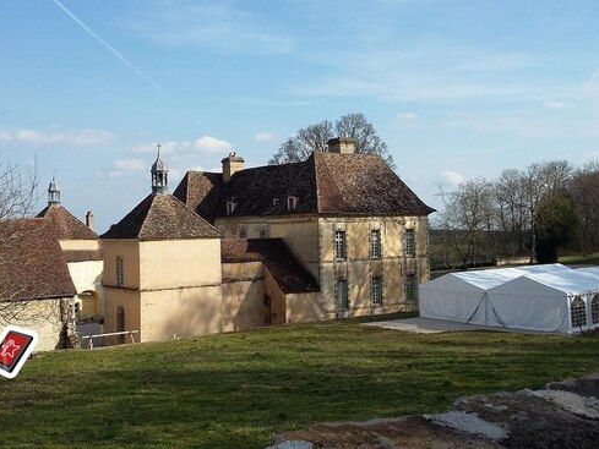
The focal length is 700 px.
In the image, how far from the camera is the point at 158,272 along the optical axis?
29.0 m

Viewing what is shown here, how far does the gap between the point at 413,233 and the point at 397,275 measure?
8.43 feet

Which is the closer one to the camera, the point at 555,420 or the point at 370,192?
the point at 555,420

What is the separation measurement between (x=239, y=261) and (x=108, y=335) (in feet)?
23.0

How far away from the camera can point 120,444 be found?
8931mm

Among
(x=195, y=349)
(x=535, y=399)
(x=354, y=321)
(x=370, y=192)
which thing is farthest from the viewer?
(x=370, y=192)

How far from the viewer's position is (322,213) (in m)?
33.6

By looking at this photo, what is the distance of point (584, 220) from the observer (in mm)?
62974

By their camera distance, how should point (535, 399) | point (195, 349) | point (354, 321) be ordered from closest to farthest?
point (535, 399) < point (195, 349) < point (354, 321)

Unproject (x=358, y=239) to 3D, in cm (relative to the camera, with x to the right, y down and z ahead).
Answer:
(294, 74, 3533)

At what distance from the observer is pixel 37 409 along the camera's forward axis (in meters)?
11.9

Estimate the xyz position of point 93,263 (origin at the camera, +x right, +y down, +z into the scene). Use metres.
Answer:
(-11.62, 2.21, 39.30)

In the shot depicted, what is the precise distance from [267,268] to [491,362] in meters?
17.7

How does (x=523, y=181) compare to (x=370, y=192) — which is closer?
(x=370, y=192)

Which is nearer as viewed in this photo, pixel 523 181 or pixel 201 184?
pixel 201 184

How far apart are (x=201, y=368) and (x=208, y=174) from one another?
26798mm

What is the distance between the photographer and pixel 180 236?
2966 centimetres

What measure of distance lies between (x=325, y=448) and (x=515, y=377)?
264 inches

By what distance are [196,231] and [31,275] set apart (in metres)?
7.98

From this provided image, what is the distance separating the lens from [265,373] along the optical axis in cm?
1516

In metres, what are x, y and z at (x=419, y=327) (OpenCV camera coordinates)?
(4.40, 3.78, 25.94)

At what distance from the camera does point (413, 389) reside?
12816mm

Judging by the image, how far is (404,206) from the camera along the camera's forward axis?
37544mm
